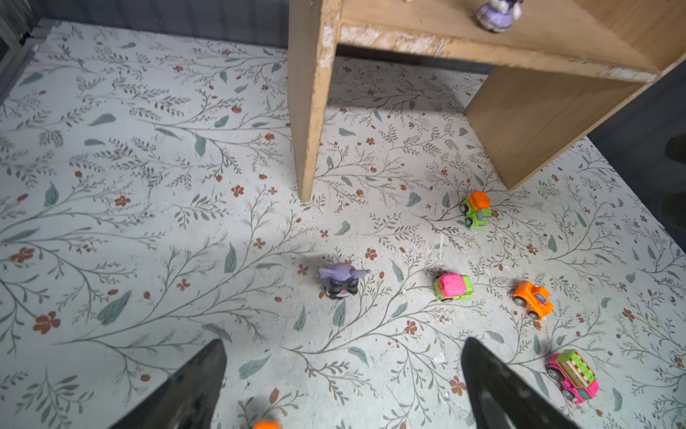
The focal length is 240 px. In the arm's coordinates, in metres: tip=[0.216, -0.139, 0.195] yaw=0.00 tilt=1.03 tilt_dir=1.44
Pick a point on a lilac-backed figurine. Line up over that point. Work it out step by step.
Lilac-backed figurine: at (341, 277)
Going straight down, the gripper lands at: (304, 366)
Offset right in the picture ≈ 0.029 m
Offset up in the picture ≈ 0.073 m
Picture right, in the arm's axes = (cos(yaw), sin(yaw)) = (cos(0.00), sin(0.00)) = (1.000, 0.000)
Picture up, in the arm's axes = (-sin(yaw), cos(yaw)) = (0.000, 1.000)
Move = offset right · picture right + offset up · picture up = 0.029 · (1.000, 0.000) + 0.073 · (0.000, 1.000) = (0.029, 0.073) m
Target = tip + move = (0.216, -0.139) + (0.029, 0.073) = (0.245, -0.066) m
Length of the move = √(0.029² + 0.073²) = 0.079 m
Lined up before the move (within 0.02 m)? 0.079 ≥ 0.02, so no
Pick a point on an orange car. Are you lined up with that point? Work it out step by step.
Orange car: at (530, 295)
Going straight down, the gripper lands at: (304, 366)
Offset right in the picture ≈ 0.295 m
Offset up in the picture ≈ 0.074 m
Picture right, in the arm's axes = (cos(yaw), sin(yaw)) = (cos(0.00), sin(0.00)) = (1.000, 0.000)
Picture up, in the arm's axes = (-sin(yaw), cos(yaw)) = (0.000, 1.000)
Move = offset right · picture right + offset up · picture up = 0.295 · (1.000, 0.000) + 0.074 · (0.000, 1.000) = (0.295, 0.074) m
Target = tip + move = (0.216, -0.139) + (0.295, 0.074) = (0.511, -0.065) m
Length of the move = √(0.295² + 0.074²) = 0.304 m
Lined up (within 0.02 m)? 0.304 ≥ 0.02, so no
